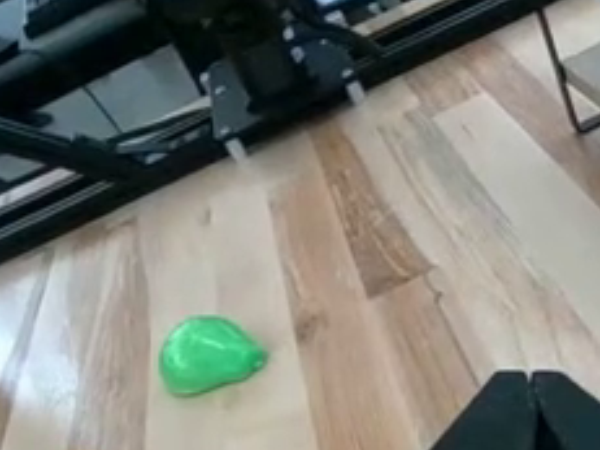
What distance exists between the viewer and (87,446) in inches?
18.19

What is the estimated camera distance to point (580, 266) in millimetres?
395

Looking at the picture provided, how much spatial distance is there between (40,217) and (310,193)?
0.26 metres

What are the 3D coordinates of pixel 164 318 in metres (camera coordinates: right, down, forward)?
(-0.080, 0.058, 0.540)

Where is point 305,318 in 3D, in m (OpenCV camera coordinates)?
(0.005, 0.052, 0.468)

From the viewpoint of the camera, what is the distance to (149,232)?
658 millimetres

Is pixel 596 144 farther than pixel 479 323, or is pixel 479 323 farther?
pixel 596 144

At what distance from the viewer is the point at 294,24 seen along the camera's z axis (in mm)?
713

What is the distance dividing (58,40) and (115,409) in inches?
28.44

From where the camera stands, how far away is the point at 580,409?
0.09 m

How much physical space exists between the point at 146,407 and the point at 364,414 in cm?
13.9

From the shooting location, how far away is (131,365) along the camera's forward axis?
0.51m

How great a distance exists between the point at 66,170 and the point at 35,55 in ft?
1.12

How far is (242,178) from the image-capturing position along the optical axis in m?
0.67

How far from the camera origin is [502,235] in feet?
1.47

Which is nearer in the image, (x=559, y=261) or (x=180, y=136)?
(x=559, y=261)

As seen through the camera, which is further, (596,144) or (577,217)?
(596,144)

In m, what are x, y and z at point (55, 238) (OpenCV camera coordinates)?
(-0.195, 0.012, 0.738)

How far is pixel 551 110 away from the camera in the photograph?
0.54 meters

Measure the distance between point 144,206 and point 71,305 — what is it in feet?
0.40

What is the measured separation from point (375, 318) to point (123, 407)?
0.15 m

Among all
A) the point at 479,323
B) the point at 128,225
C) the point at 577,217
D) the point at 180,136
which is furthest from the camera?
the point at 180,136

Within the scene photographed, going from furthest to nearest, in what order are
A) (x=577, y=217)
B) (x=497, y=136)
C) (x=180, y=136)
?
(x=180, y=136)
(x=497, y=136)
(x=577, y=217)
